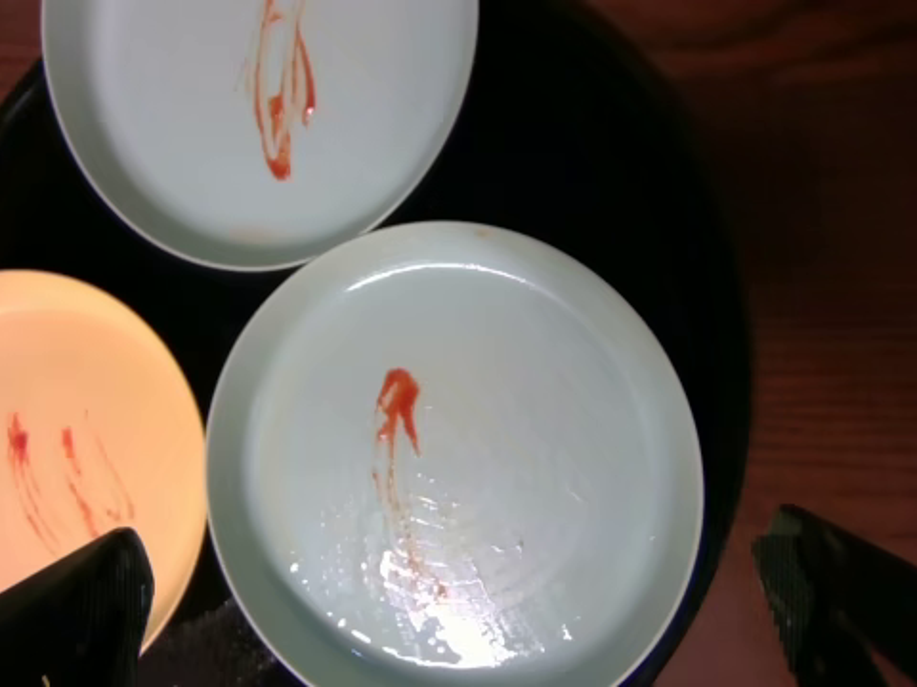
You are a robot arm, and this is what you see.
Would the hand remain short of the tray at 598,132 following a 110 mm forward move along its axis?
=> Yes
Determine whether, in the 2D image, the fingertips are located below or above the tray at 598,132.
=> Below
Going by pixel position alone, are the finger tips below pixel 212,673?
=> No
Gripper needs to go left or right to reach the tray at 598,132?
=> Right
